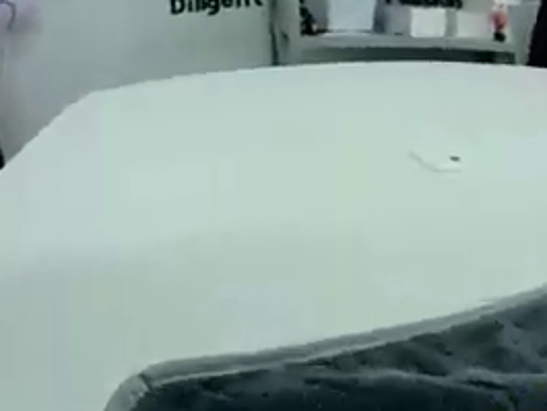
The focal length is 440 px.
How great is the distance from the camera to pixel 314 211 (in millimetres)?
300

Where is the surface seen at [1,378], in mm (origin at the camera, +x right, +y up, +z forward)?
(-136, -81, 172)

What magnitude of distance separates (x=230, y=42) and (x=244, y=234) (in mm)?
2365

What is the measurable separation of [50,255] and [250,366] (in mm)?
184

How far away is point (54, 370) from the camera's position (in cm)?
17.8

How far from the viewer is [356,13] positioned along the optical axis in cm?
204.8

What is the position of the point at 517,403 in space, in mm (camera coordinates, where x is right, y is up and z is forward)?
(87, -71, 128)

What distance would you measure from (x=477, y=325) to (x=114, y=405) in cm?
15.9

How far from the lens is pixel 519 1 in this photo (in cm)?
198.3

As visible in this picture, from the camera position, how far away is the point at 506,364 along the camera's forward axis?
0.151 m

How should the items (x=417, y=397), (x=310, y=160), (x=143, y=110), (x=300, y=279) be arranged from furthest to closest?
(x=143, y=110)
(x=310, y=160)
(x=300, y=279)
(x=417, y=397)

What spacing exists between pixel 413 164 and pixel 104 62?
2315 millimetres

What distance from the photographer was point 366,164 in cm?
37.2

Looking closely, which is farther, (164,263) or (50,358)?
(164,263)

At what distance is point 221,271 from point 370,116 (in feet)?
1.089

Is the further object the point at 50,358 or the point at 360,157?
the point at 360,157

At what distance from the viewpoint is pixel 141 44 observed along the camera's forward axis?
7.531ft

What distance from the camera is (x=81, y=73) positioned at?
7.324 ft

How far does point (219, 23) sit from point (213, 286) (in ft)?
7.922

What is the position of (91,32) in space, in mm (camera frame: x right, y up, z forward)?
(-1024, 976, 2168)

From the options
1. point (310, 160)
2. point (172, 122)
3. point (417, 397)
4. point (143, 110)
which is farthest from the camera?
point (143, 110)

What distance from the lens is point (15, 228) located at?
31.3 centimetres

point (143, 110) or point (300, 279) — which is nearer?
point (300, 279)
